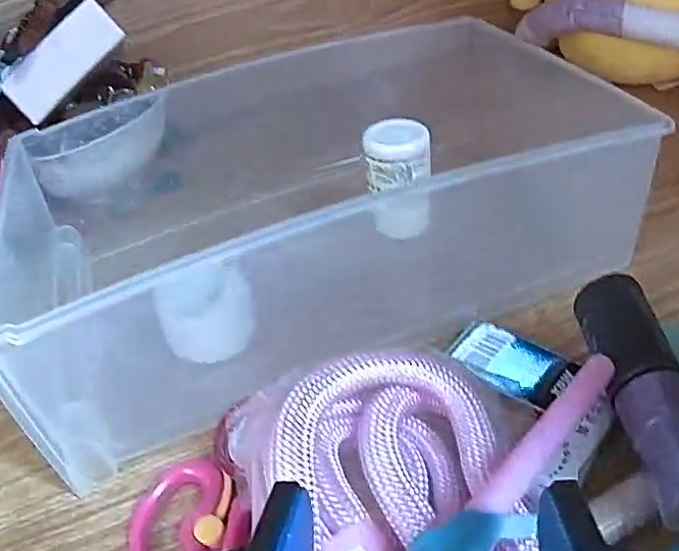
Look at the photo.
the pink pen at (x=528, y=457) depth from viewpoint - 0.15 m
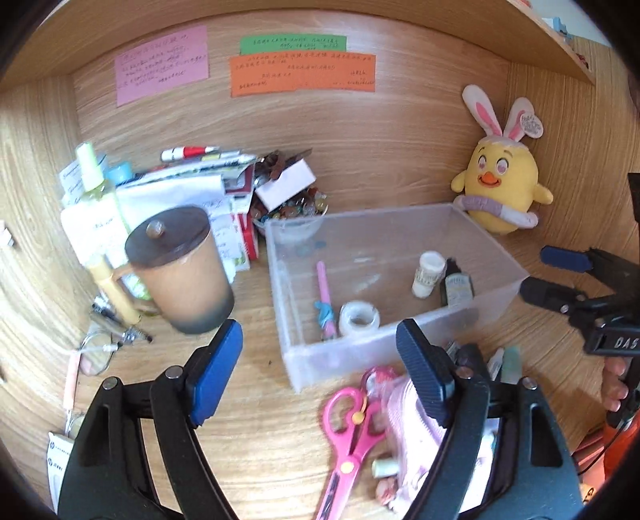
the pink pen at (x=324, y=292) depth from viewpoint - 0.27 m
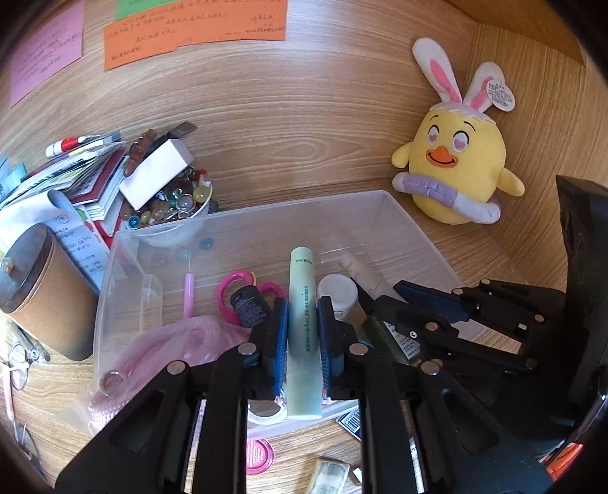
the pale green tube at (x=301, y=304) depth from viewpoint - 0.12 m
